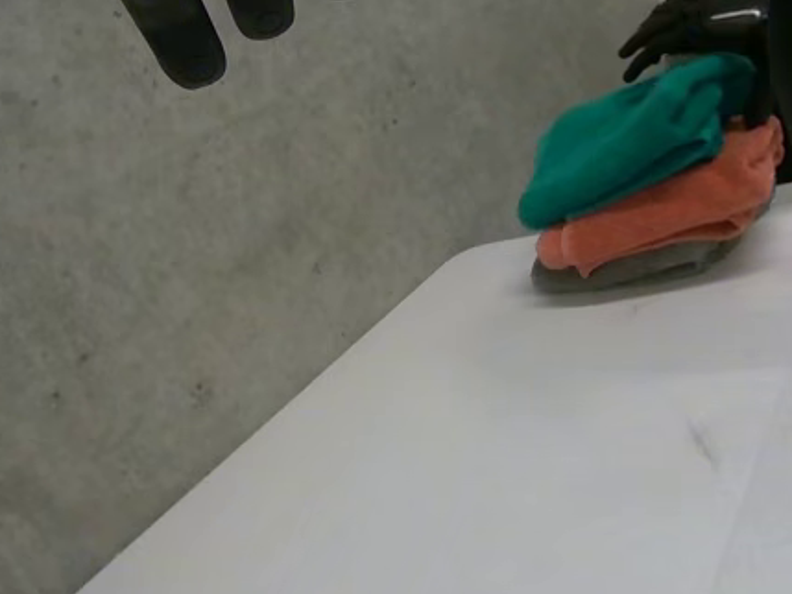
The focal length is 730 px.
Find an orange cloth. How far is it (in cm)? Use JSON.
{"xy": [709, 203], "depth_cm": 59.8}
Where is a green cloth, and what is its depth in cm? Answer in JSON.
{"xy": [624, 141], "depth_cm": 62.0}
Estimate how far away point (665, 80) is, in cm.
61.0
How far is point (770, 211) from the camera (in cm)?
71.5
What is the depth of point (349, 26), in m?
0.97
